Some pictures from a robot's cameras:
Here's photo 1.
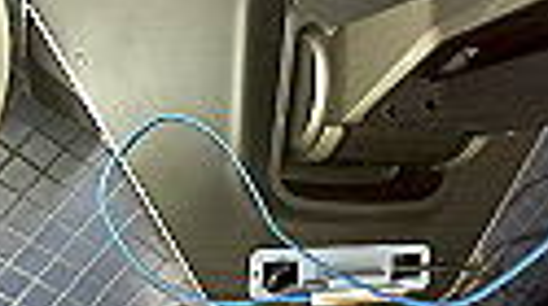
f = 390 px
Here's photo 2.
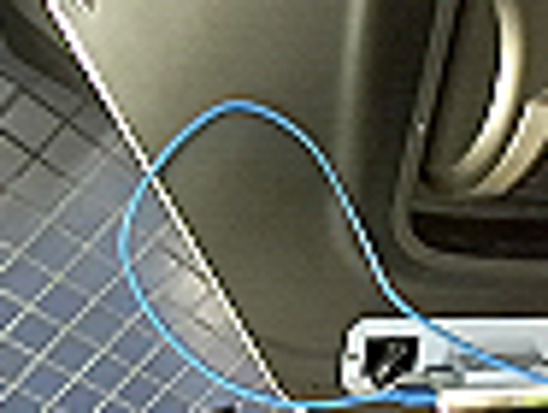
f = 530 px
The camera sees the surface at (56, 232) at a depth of 61 cm.
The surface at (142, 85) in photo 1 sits 35 cm from the camera.
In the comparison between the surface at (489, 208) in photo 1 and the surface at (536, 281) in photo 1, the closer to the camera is the surface at (489, 208) in photo 1.
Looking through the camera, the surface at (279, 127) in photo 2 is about 30 cm away.
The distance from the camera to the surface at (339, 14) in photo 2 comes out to 30 cm.
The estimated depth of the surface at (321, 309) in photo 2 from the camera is 33 cm.
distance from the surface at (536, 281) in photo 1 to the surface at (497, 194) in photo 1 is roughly 77 cm
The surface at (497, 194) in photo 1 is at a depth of 49 cm.
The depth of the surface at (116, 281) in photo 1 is 66 cm.
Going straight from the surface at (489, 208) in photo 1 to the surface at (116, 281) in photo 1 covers 58 cm.
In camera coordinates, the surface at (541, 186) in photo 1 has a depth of 102 cm.
